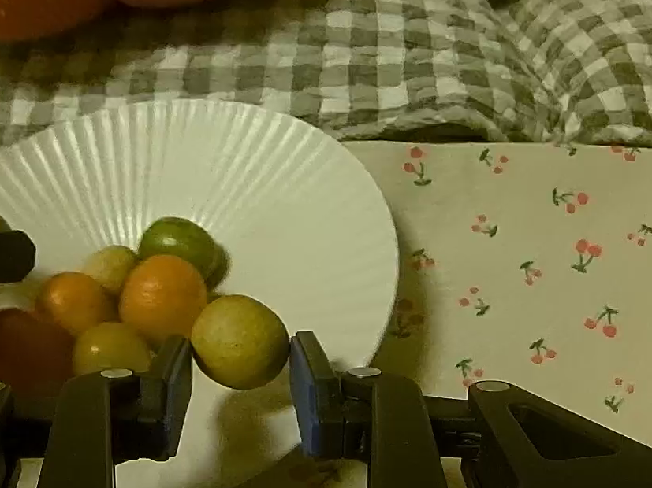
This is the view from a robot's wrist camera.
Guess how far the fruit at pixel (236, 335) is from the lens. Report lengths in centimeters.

13.2

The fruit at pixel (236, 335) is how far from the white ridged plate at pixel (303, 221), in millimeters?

113

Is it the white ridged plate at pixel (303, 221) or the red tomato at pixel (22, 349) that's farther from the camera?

white ridged plate

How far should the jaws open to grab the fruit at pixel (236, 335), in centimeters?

2.3

